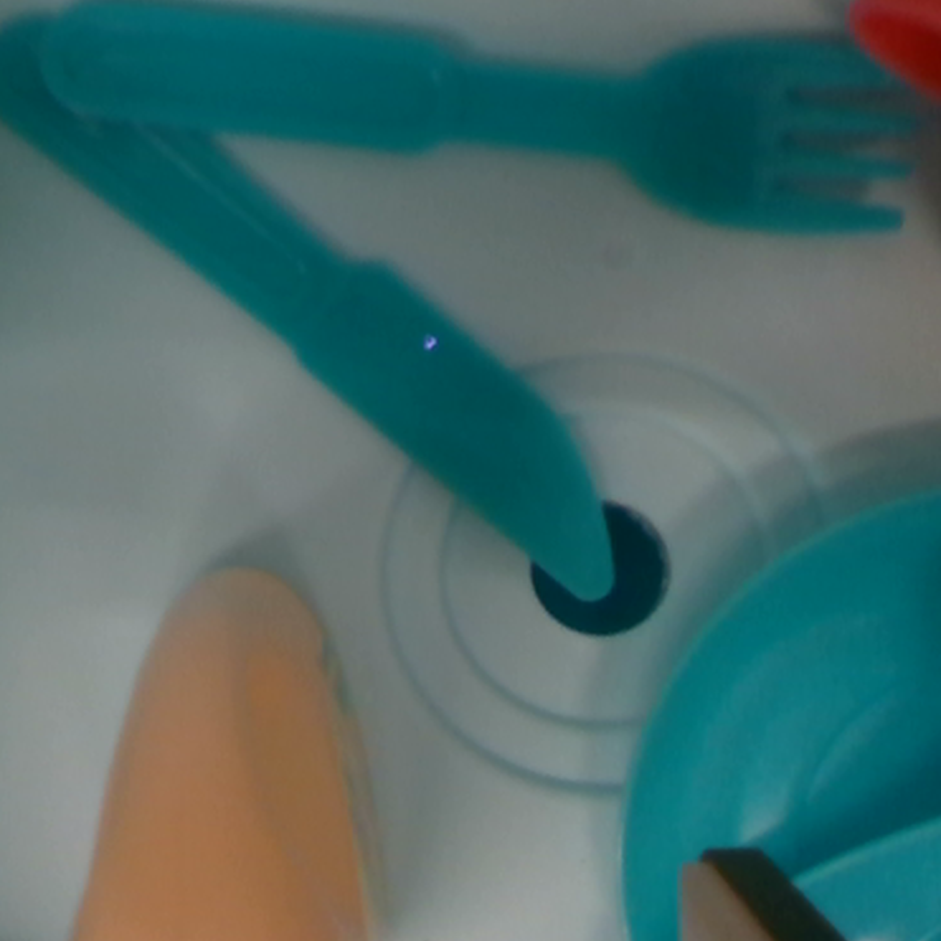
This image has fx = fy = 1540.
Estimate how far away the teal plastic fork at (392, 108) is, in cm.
19.4
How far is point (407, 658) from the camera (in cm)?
20.9
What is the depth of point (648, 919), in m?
0.200
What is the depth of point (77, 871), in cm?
21.3
